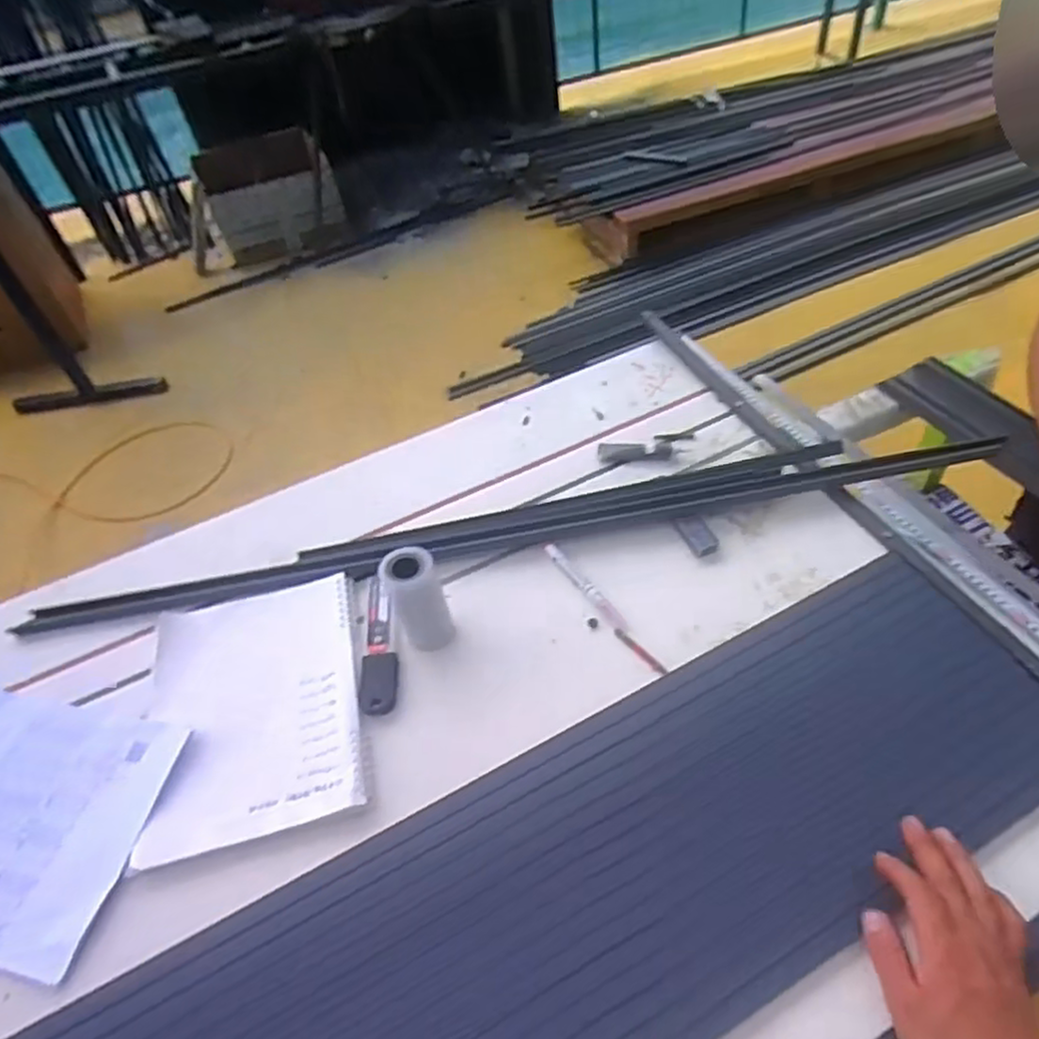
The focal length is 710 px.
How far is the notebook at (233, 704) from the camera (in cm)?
67.0
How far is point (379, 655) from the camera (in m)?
0.703
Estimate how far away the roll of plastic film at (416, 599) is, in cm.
67.8
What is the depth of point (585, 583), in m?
0.738
